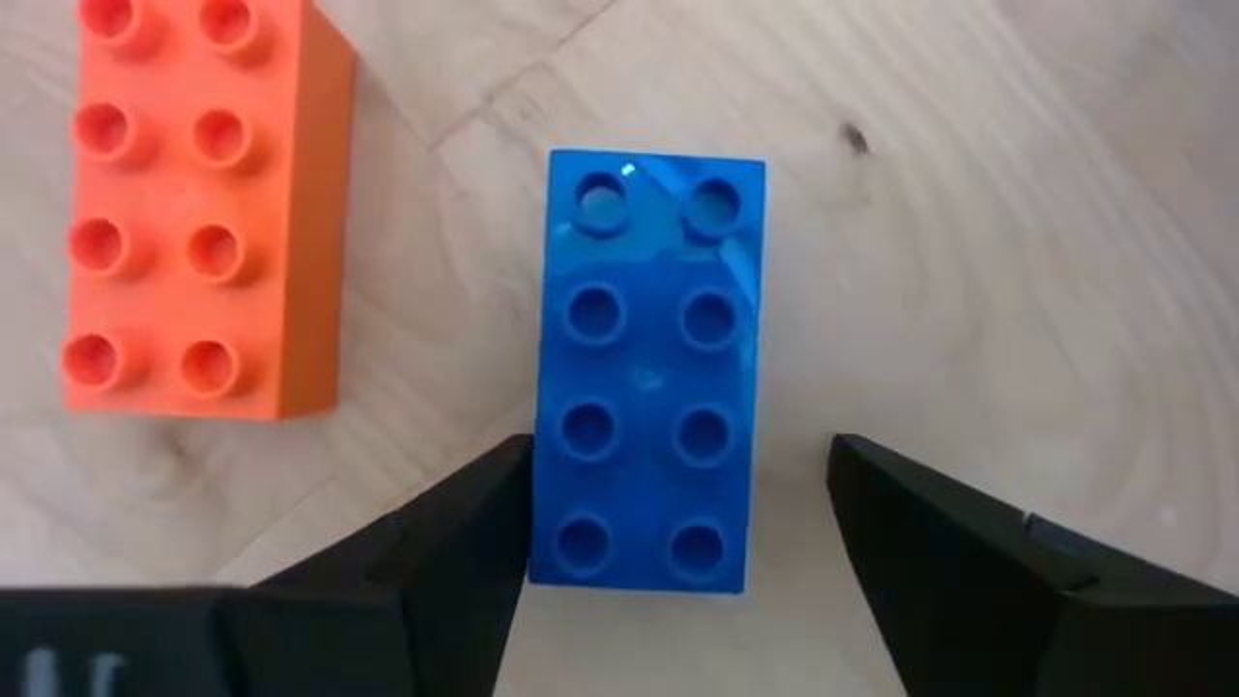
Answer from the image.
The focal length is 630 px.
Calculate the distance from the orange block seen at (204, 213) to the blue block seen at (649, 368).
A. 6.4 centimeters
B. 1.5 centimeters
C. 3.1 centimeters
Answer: A
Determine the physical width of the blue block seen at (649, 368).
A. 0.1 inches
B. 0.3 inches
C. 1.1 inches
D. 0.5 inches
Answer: C
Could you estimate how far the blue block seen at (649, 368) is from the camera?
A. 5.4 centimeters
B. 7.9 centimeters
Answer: B
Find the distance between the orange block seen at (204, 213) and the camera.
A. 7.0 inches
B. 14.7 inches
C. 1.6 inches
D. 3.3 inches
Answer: D
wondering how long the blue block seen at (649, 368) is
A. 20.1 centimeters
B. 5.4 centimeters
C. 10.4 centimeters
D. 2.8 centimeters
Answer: B
